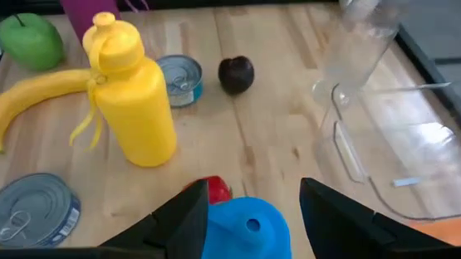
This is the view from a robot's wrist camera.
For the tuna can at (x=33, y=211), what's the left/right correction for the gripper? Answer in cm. For the tuna can at (x=33, y=211): 23.2 cm left.
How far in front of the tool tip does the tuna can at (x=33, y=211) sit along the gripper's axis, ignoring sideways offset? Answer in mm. 154 mm forward.
